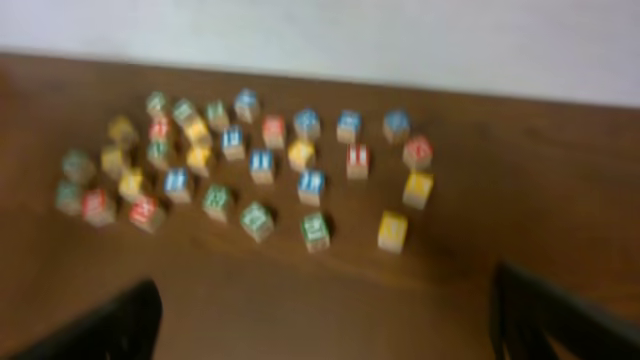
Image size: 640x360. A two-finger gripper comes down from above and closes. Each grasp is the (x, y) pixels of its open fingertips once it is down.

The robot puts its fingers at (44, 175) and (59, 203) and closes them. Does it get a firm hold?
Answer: No

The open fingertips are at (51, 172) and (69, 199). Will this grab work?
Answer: No

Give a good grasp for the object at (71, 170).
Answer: [[64, 191], [95, 152]]

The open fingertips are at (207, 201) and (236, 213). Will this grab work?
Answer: Yes

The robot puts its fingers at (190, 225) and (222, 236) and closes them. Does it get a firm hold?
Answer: No

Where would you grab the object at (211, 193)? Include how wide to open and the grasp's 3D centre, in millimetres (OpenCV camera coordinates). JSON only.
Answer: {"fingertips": [[200, 199], [245, 215]], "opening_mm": 77, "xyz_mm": [-135, 41, 463]}

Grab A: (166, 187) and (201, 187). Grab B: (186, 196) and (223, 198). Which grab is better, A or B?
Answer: A

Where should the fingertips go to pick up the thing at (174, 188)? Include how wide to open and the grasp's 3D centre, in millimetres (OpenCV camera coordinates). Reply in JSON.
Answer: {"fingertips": [[158, 198], [208, 182]], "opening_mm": 76, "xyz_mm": [-200, 19, 485]}

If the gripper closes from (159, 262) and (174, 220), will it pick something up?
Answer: No

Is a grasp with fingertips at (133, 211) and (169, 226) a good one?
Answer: Yes

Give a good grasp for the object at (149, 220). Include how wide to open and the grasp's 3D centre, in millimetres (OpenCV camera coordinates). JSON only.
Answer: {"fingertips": [[135, 232], [166, 203]], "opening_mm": 57, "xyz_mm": [-237, 56, 464]}

